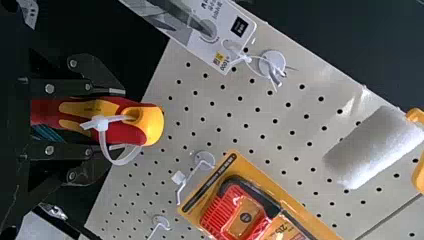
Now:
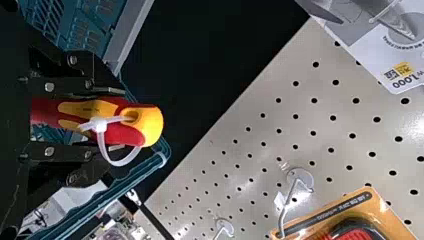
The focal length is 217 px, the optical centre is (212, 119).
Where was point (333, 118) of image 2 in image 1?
[212, 104]
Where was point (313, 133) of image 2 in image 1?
[202, 119]
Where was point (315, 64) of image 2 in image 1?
[188, 64]
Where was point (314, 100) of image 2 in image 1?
[195, 92]
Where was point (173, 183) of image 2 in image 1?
[107, 194]
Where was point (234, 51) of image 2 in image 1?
[128, 64]
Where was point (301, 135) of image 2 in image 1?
[195, 123]
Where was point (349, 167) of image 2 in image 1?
[234, 140]
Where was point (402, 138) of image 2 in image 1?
[259, 108]
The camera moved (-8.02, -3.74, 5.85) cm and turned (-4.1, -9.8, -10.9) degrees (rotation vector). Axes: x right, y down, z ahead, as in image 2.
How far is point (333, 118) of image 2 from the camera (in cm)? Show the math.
Same point in image 1: (212, 104)
Lens distortion: small
With the camera's turn undone = (212, 104) rotated by (4.1, 9.8, 10.9) degrees = (254, 92)
Parallax in x = 254 - 333 = -79 px
Pixels from centre = 254 - 212 = 42 px
Depth = (focal length * move right - pixels from centre * move ahead) / parallax = (217 * (-8.02) - 42 * 5.85) / (-79) = (-1740.34 - 245.7) / (-79) = -1986.04 / (-79) = 25.1 cm
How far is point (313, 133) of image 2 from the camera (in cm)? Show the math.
Same point in image 1: (202, 119)
Lens distortion: small
With the camera's turn undone = (202, 119) rotated by (4.1, 9.8, 10.9) degrees = (241, 105)
Parallax in x = 241 - 313 = -72 px
Pixels from centre = 241 - 212 = 29 px
Depth = (focal length * move right - pixels from centre * move ahead) / parallax = (217 * (-8.02) - 29 * 5.85) / (-72) = (-1740.34 - 169.65) / (-72) = -1909.99 / (-72) = 26.5 cm
